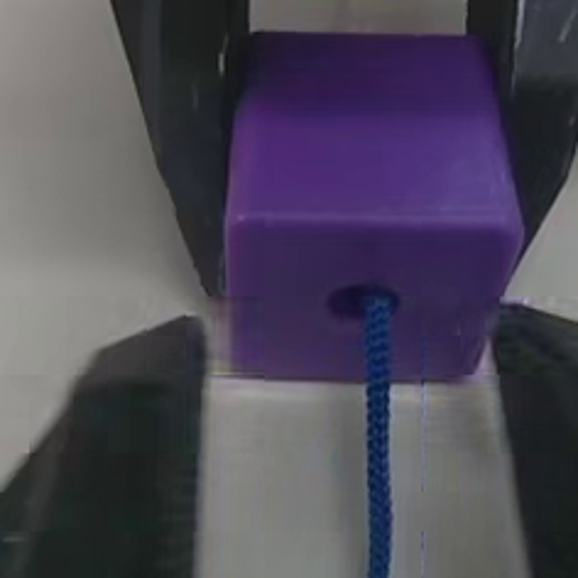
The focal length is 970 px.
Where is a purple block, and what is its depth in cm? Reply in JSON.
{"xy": [371, 160], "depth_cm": 9.8}
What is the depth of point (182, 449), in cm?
7.8
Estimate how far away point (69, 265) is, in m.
0.12
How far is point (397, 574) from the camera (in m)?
0.10
